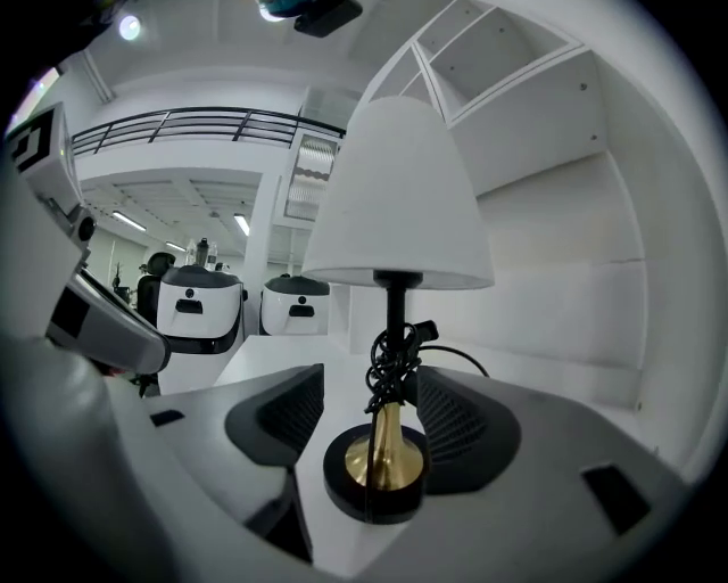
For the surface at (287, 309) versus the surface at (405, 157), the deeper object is the surface at (287, 309).
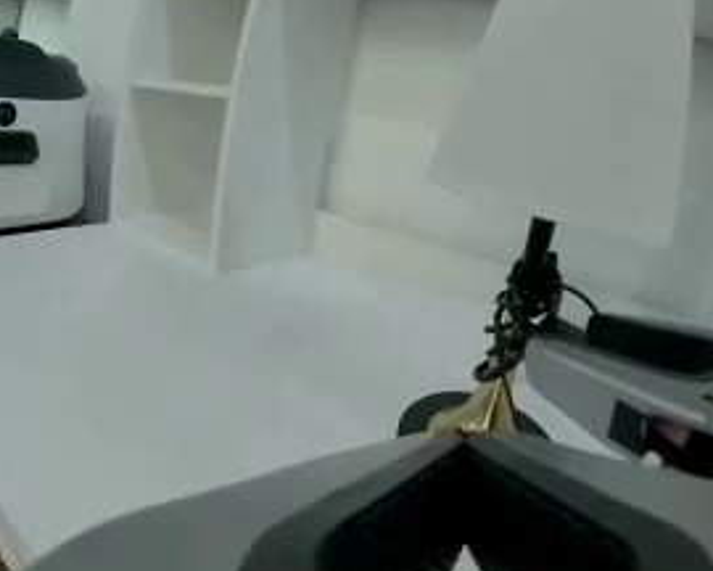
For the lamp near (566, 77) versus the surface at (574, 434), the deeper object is the surface at (574, 434).
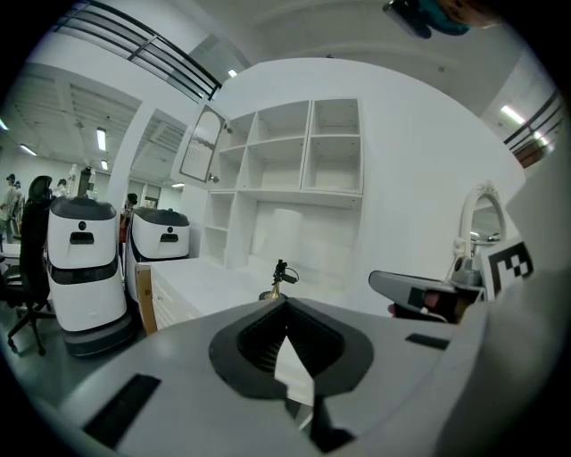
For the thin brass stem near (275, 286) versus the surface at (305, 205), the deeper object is the surface at (305, 205).
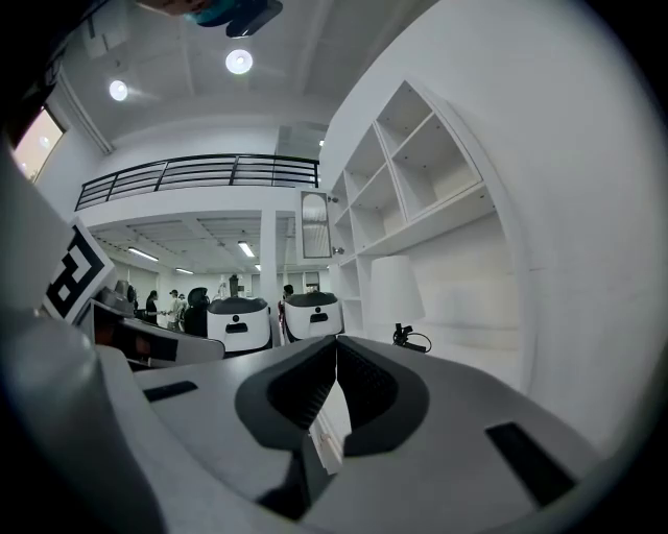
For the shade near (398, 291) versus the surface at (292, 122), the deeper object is the surface at (292, 122).
